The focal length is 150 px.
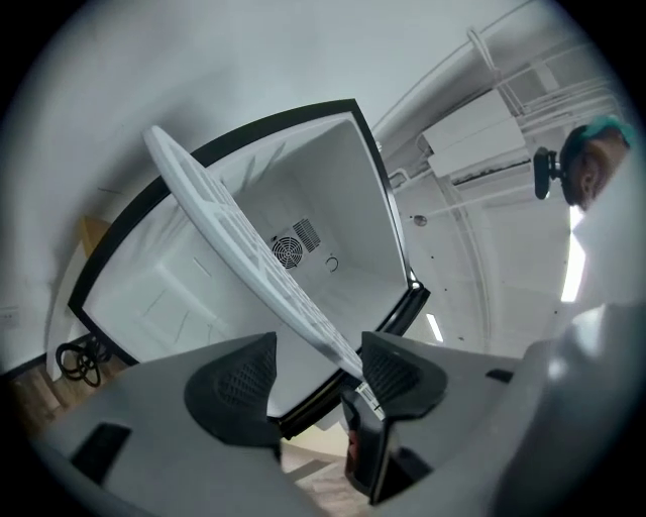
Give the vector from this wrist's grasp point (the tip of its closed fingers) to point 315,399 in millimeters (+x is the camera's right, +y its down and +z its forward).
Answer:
(-24, 228, 128)

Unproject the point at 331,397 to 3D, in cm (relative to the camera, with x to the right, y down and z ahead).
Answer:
(1.6, 27.6, 23.9)

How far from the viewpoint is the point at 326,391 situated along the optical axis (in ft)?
0.803

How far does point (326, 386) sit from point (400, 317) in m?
0.209

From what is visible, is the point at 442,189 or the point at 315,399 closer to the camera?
the point at 315,399

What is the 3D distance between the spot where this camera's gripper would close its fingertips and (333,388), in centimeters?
24.6

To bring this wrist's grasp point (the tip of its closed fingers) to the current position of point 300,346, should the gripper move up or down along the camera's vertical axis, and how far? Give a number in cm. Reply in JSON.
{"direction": "down", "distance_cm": 16.1}

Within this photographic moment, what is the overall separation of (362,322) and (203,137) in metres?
0.575

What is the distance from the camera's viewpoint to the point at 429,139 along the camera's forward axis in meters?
1.182

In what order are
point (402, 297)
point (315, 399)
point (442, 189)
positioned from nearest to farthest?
point (315, 399) < point (402, 297) < point (442, 189)

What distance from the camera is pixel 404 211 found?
289.5 centimetres

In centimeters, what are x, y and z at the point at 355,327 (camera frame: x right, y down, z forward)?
(7.3, 15.7, 32.1)

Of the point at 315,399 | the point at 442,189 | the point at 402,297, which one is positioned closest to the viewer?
the point at 315,399

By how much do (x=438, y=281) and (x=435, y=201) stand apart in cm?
205.5

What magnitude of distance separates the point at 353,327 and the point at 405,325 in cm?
11.3

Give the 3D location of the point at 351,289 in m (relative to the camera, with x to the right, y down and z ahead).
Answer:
(0.075, 0.083, 0.393)

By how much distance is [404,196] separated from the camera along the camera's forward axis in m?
2.678

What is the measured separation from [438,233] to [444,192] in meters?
0.922

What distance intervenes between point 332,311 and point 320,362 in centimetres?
12.4

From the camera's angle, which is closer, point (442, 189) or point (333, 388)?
point (333, 388)

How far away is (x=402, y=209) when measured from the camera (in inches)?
114.57

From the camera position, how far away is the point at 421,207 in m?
2.516

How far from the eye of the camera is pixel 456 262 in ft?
8.232

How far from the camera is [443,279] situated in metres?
3.046

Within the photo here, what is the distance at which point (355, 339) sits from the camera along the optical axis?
0.989ft
